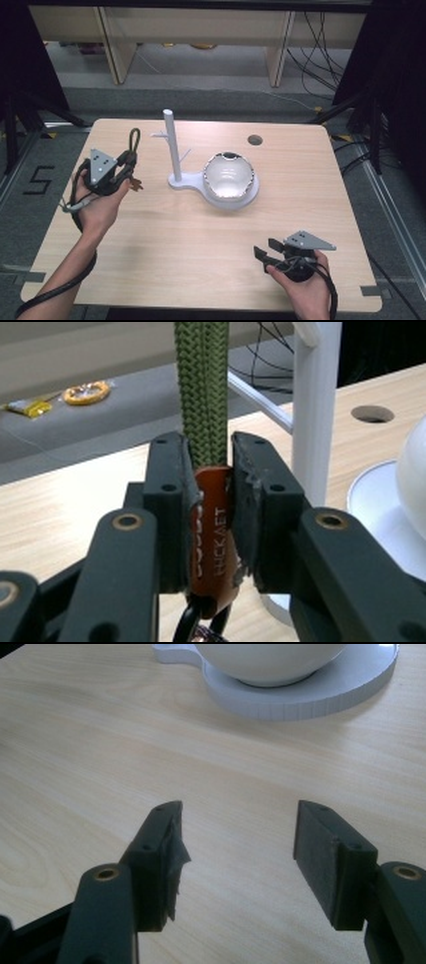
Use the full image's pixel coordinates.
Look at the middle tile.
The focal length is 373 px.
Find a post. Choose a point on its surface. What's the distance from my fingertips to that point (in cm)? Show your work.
Where the fingertips would meet: pixel (211, 461), depth ≈ 11.4 cm
Post: pixel (320, 360), depth ≈ 16.7 cm
Ahead = object depth - fingertip depth = 16.7 - 11.4 = 5.3 cm
Right of the fingertips ≈ 5.4 cm
Down from the fingertips ≈ -4.2 cm
Total distance = √(ahead² + right² + down²) = √(5.3² + 5.4² + (-4.2)²) = 8.7 cm
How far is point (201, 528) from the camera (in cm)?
9.7
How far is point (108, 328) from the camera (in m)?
1.45
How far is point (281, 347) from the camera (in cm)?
190.1
